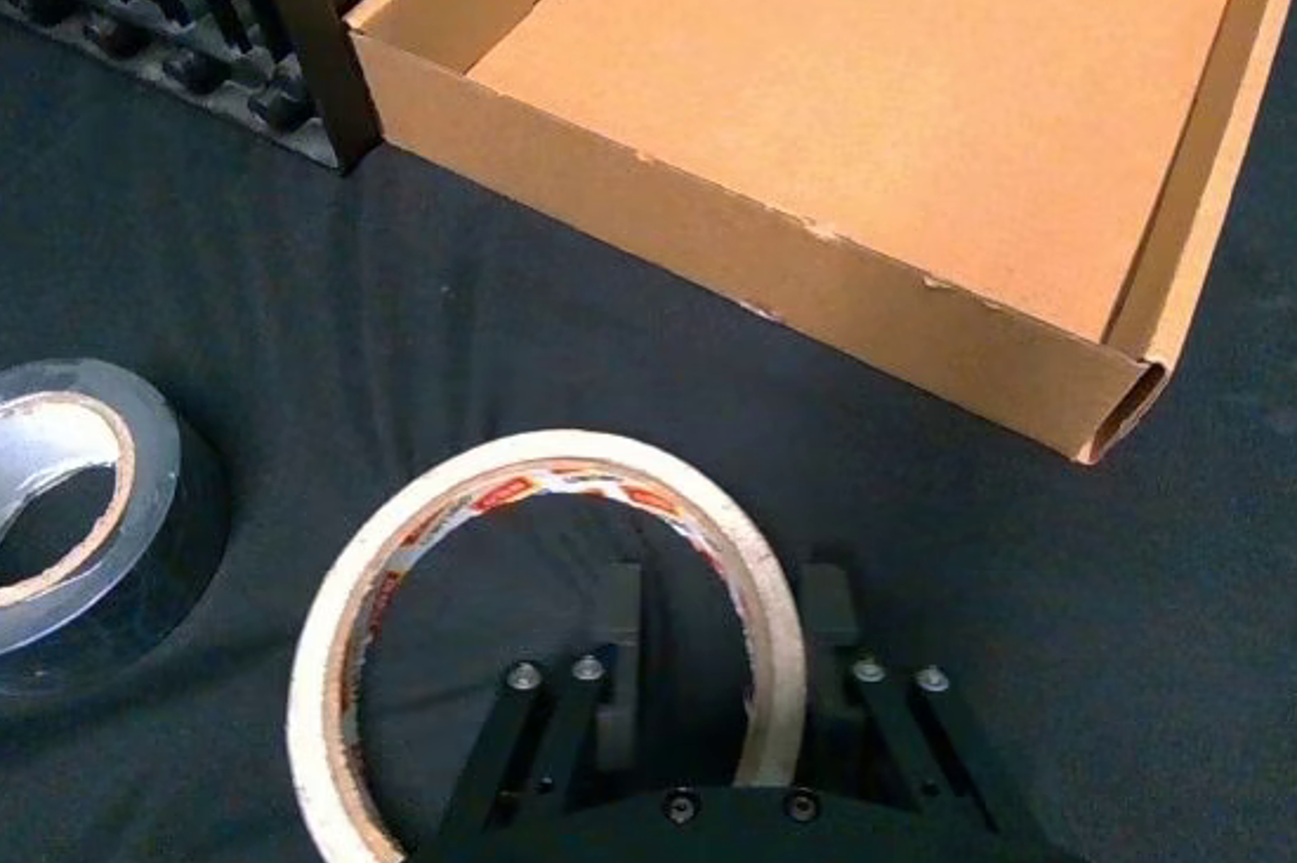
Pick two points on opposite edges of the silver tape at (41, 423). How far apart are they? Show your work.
True size ≈ 6.0 cm
Opposite edges: (78, 361), (78, 680)
Size in pixels = 680 - 361 = 319 px
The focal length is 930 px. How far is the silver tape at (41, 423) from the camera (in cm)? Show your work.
Distance = focal length * true size / size in pixels = 930 * 6.0 / 319 = 17.5 cm
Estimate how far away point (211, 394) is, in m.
0.208
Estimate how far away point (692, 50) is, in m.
0.276
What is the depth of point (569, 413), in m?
0.206
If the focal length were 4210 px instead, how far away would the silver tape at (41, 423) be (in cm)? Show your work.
Distance = focal length * true size / size in pixels = 4210 * 6.0 / 319 = 79.2 cm
